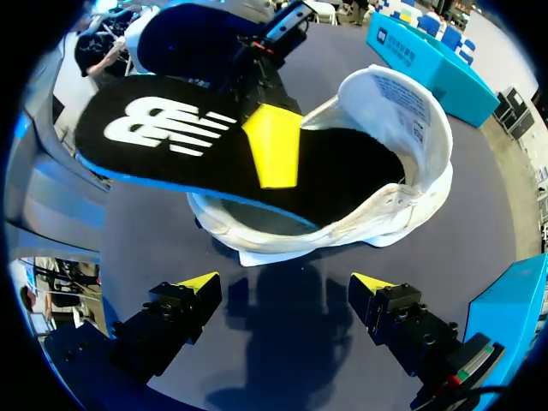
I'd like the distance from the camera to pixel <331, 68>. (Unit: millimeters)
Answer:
approximately 287 millimeters
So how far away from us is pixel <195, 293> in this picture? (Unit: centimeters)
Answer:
approximately 7.1 centimeters
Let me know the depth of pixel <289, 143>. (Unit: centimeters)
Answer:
approximately 8.2 centimeters
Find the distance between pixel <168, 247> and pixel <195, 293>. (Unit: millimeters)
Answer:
approximately 163 millimeters
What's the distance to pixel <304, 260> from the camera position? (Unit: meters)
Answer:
approximately 0.185 meters
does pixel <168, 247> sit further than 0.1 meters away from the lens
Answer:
yes
